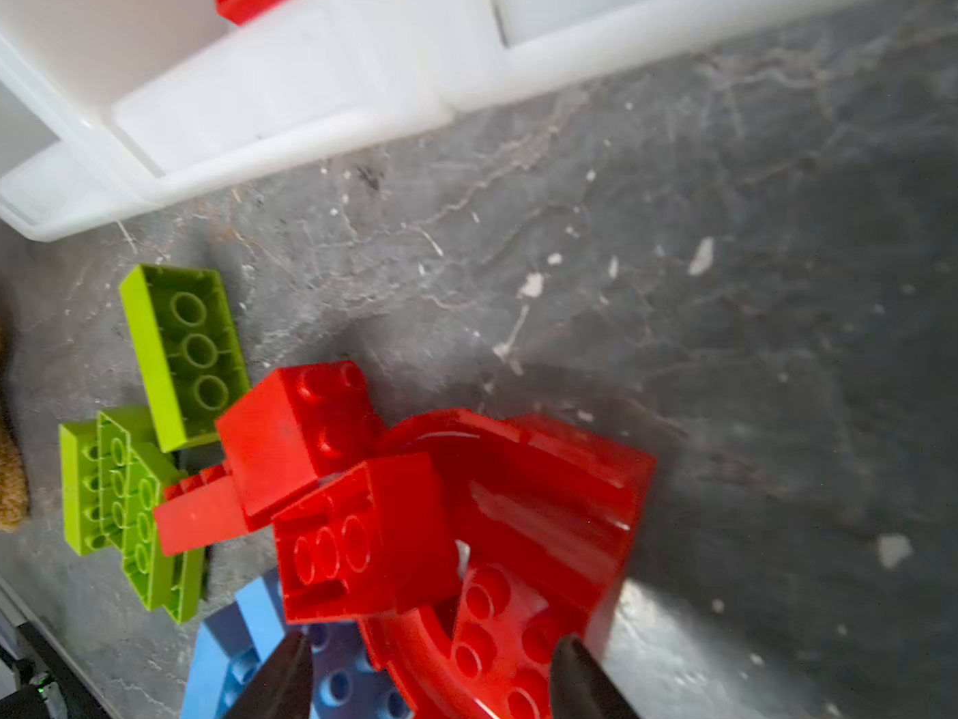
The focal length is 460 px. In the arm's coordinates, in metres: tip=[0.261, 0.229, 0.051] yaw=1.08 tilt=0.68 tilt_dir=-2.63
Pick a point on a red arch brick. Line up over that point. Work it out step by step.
Red arch brick: at (522, 621)
Spot straight below the gripper: (479, 620)
Gap right in the image ≈ 0.010 m
Gap up in the image ≈ 0.002 m
Image right, in the arm's axes = (cos(yaw), sin(yaw)) = (cos(1.08), sin(1.08)) = (0.471, 0.882)
Image up, in the arm's axes = (-sin(yaw), cos(yaw)) = (-0.882, 0.471)
Move = gap right × image right + gap up × image up = 0.010 × (0.471, 0.882) + 0.002 × (-0.882, 0.471) = (0.003, 0.010) m
Goal = tip + move = (0.261, 0.229) + (0.003, 0.010) = (0.264, 0.239) m
Length of the move = √(0.003² + 0.010²) = 0.010 m
Already lined up (within 0.02 m)? 0.010 < 0.02, so yes
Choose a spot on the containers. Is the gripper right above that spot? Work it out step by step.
Containers: at (244, 102)
Spot straight below the gripper: (479, 620)
Gap right in the image ≈ -0.057 m
Gap up in the image ≈ 0.113 m
Image right, in the arm's axes = (cos(yaw), sin(yaw)) = (cos(1.08), sin(1.08)) = (0.471, 0.882)
Image up, in the arm's axes = (-sin(yaw), cos(yaw)) = (-0.882, 0.471)
Move = gap right × image right + gap up × image up = -0.057 × (0.471, 0.882) + 0.113 × (-0.882, 0.471) = (-0.127, 0.003) m
Goal = tip + move = (0.261, 0.229) + (-0.127, 0.003) = (0.134, 0.232) m
Length of the move = √((-0.127)² + 0.003²) = 0.127 m
Lined up (within 0.02 m)? 0.127 ≥ 0.02, so no
